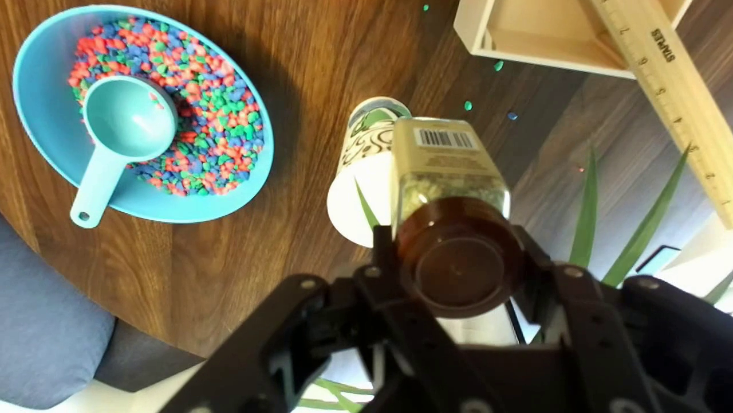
Taking the patterned paper cup near (364, 149) as the reference, how far behind it is the surface at (232, 54) in depth?
5.3 centimeters
From the camera's point of view, which is nearer: the surface at (393, 355) or the dark round table near (217, 287)?
the surface at (393, 355)
Report the depth value at the surface at (664, 162).
43.3 centimeters
Depth estimate for the surface at (518, 264), please.
14.2 centimeters
The dark round table near (217, 287) and the patterned paper cup near (364, 149): distance?
32.9 centimeters
Guess how far the surface at (355, 341) is from the lens.
12.1 centimeters
